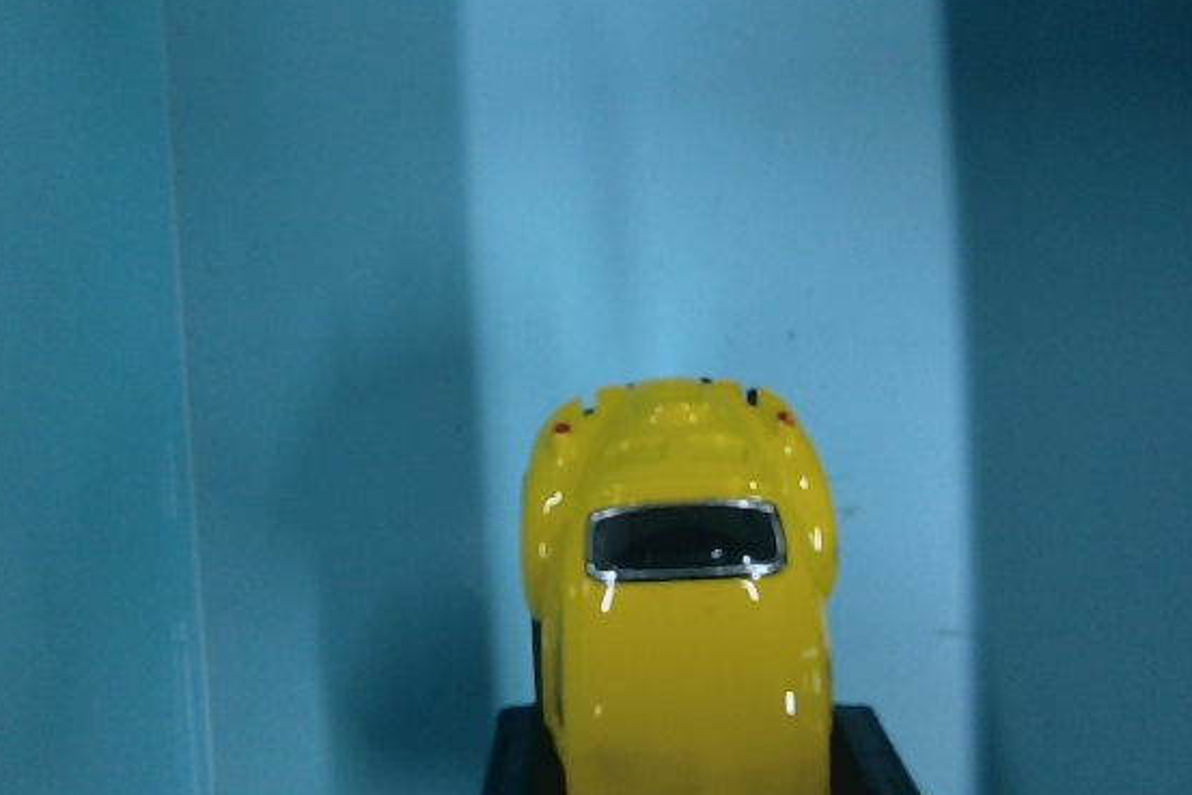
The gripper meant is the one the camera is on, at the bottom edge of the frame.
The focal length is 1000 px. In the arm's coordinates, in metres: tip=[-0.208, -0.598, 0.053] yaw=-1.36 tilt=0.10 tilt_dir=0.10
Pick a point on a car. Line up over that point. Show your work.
Car: pixel (677, 505)
Spot straight below the gripper: (688, 770)
Gap right in the picture ≈ -0.003 m
Gap up in the picture ≈ 0.046 m
Picture right, in the arm's axes = (cos(yaw), sin(yaw)) = (cos(-1.36), sin(-1.36)) = (0.209, -0.978)
Picture up, in the arm's axes = (-sin(yaw), cos(yaw)) = (0.978, 0.209)
Move = gap right · picture right + gap up · picture up = -0.003 · (0.209, -0.978) + 0.046 · (0.978, 0.209) = (0.044, 0.013) m
Goal = tip + move = (-0.208, -0.598) + (0.044, 0.013) = (-0.164, -0.585) m
Distance to move = √(0.044² + 0.013²) = 0.046 m
Already lined up (within 0.02 m)? 0.046 ≥ 0.02, so no
